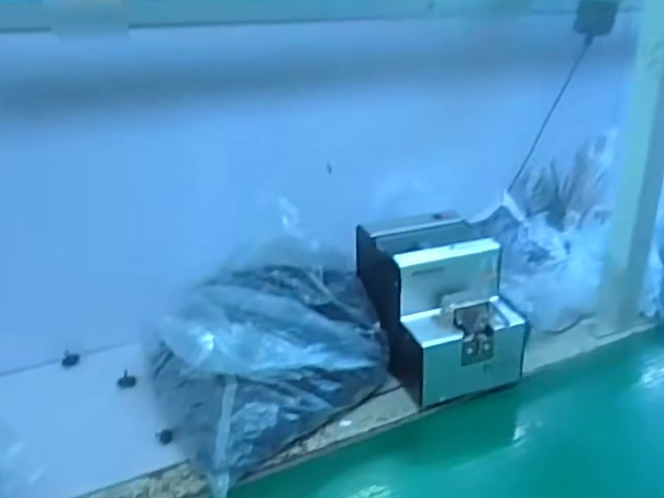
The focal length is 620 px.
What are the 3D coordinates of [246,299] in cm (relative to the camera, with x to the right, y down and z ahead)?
(-8.8, 5.3, 66.3)

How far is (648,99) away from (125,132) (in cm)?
79.0

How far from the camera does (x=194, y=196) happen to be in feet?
3.581

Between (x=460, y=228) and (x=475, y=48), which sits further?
(x=475, y=48)

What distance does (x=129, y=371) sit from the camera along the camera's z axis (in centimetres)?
73.5

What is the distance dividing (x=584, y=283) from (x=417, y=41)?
0.429 meters

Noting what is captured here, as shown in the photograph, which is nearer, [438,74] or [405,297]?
[405,297]

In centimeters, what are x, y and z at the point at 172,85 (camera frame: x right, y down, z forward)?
(-26.4, -27.2, 104.6)

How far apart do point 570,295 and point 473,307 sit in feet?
0.727

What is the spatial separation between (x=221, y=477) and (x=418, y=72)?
0.637 meters

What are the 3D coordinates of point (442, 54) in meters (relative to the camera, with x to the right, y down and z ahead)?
(0.166, -0.293, 0.916)

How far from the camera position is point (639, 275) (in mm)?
749

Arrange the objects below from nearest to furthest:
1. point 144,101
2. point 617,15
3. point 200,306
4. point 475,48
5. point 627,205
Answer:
point 200,306
point 627,205
point 617,15
point 475,48
point 144,101

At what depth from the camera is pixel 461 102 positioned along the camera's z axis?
924 millimetres

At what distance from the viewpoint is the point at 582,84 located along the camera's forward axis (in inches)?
34.24

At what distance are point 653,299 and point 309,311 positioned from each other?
17.74 inches

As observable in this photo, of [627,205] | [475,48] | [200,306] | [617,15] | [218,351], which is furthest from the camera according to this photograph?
[475,48]

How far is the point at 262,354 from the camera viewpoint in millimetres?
595

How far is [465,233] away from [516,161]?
0.253 meters

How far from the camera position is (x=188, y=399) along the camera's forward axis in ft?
2.017

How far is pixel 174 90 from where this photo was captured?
1054mm

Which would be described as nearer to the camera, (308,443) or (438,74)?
(308,443)

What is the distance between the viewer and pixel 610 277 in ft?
2.453
